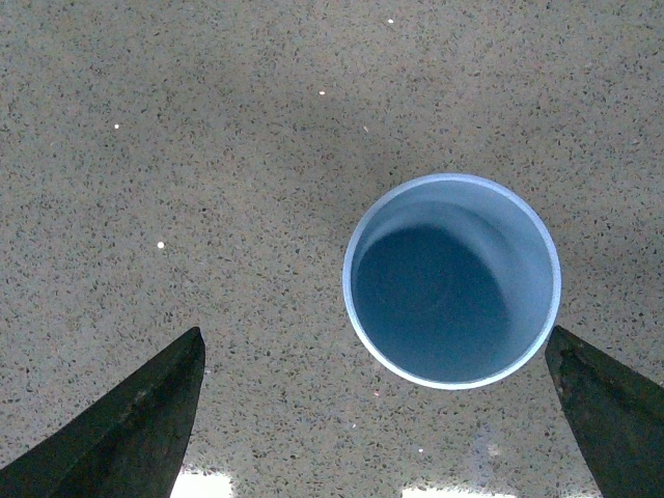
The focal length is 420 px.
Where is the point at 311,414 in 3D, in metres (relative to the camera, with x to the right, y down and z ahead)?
(-0.012, 0.094, 0.245)

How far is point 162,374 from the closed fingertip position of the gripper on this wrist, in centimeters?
4.7

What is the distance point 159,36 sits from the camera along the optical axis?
27.0 centimetres

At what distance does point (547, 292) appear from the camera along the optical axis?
0.148 metres

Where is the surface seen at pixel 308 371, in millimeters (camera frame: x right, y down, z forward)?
(-14, 70, 247)

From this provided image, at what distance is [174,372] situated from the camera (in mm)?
83

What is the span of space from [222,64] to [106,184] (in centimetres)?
10.7

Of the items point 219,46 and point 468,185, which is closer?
point 468,185

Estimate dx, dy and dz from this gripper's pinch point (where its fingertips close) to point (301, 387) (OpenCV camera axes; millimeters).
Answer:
(-27, 58, 145)

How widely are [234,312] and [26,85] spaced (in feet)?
0.680

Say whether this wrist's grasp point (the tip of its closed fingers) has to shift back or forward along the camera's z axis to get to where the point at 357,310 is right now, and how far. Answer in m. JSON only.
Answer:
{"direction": "forward", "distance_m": 0.053}

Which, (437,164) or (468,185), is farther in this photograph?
(437,164)

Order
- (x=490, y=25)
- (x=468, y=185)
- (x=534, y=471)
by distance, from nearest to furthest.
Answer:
(x=468, y=185)
(x=534, y=471)
(x=490, y=25)

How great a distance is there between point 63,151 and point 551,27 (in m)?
0.321

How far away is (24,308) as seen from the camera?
260 millimetres

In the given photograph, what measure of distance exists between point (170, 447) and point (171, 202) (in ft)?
0.664

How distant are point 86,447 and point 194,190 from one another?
21.5 centimetres

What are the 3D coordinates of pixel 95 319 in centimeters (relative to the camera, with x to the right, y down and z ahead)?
(-14.7, 4.0, 25.7)

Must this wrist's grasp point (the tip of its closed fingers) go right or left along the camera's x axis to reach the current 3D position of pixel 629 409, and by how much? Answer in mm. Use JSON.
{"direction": "right", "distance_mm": 46}

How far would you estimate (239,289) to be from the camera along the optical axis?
0.254 meters

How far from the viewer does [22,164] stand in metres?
0.268

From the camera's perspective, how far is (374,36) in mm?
263

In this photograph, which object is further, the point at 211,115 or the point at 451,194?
the point at 211,115

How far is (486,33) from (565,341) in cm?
23.5

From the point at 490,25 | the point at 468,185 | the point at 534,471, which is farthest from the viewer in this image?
the point at 490,25

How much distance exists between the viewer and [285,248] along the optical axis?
254 mm

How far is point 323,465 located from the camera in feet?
0.796
